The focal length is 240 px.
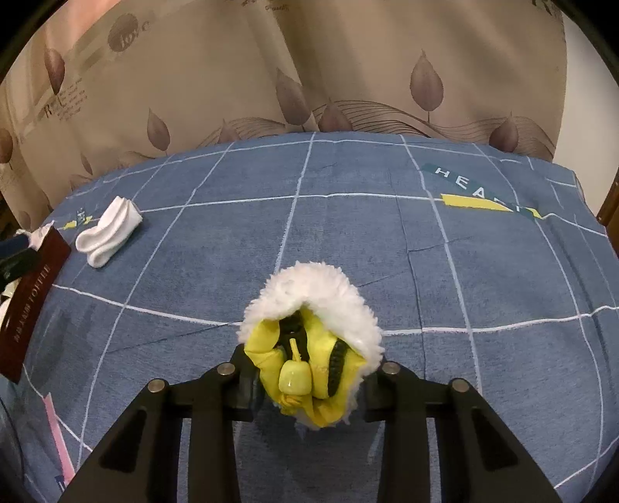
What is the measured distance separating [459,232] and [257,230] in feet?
0.525

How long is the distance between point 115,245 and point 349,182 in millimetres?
242

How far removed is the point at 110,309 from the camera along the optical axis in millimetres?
147

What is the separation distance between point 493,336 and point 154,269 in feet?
0.825

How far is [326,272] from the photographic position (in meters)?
0.075

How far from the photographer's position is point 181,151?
1.156 feet

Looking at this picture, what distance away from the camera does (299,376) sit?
0.070m

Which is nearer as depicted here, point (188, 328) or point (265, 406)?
point (265, 406)

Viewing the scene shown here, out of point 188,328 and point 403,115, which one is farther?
point 403,115

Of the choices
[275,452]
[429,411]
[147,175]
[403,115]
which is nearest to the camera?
[429,411]

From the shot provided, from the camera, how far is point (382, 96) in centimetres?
25.8

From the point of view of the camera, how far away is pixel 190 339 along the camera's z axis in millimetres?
128

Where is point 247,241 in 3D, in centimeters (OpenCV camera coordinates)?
(-4.7, -1.6, 17.7)

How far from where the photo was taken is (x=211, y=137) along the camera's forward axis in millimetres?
332

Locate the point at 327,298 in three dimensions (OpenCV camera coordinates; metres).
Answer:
(0.006, 0.011, 0.070)

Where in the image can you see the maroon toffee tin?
(29,306)

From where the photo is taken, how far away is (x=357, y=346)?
0.069 metres

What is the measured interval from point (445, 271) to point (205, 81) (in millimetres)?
384
